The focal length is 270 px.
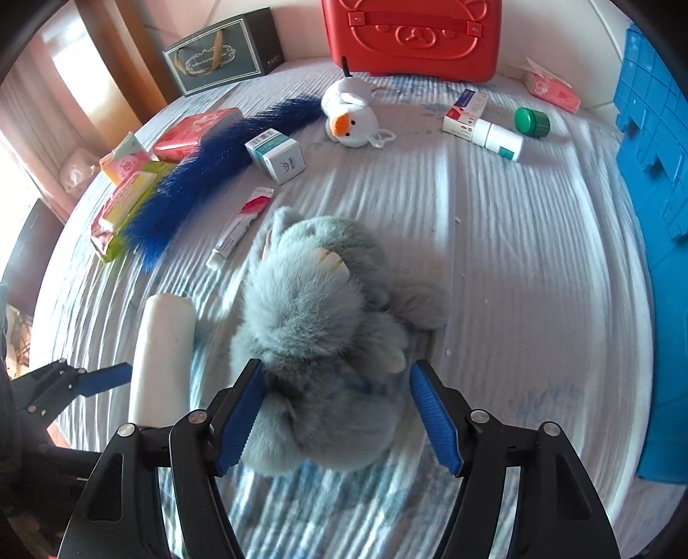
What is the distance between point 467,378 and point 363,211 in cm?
15.7

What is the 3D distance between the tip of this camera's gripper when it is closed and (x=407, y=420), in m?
0.066

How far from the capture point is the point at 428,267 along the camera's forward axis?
19.2 centimetres

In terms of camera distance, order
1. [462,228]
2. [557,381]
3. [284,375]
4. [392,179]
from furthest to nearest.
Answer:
[392,179]
[462,228]
[557,381]
[284,375]

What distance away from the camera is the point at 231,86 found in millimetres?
445

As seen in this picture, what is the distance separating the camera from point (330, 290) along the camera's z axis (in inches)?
4.46

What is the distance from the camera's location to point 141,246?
0.749ft

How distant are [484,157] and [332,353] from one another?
27.2cm

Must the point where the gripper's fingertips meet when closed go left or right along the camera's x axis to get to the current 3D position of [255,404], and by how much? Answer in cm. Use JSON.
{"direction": "left", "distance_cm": 3.5}

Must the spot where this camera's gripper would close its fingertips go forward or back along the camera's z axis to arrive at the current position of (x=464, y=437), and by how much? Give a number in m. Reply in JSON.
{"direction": "back", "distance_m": 0.062}

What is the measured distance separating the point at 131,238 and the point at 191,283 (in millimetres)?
102

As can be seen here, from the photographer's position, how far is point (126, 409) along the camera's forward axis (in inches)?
6.88

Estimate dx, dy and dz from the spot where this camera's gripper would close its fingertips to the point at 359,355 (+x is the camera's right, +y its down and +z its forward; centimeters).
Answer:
(0.9, -0.7, -0.9)

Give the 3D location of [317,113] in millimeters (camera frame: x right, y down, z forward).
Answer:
(-28, -240, 296)

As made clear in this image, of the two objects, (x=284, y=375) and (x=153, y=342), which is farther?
(x=153, y=342)

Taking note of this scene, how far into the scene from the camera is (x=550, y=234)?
0.188 m

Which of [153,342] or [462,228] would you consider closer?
[153,342]

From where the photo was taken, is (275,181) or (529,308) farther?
(275,181)

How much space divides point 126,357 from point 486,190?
0.391 m

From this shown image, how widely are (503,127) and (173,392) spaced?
0.460 meters

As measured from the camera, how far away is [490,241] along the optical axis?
0.193 m

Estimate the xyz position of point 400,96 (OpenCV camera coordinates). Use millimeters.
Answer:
(94, -294, 309)

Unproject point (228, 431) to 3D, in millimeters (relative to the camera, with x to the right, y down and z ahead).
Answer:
(-35, 44, 71)

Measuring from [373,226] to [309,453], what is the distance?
0.567 feet

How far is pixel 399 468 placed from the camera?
0.138 meters

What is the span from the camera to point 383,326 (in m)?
0.128

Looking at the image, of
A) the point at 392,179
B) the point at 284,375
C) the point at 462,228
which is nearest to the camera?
the point at 284,375
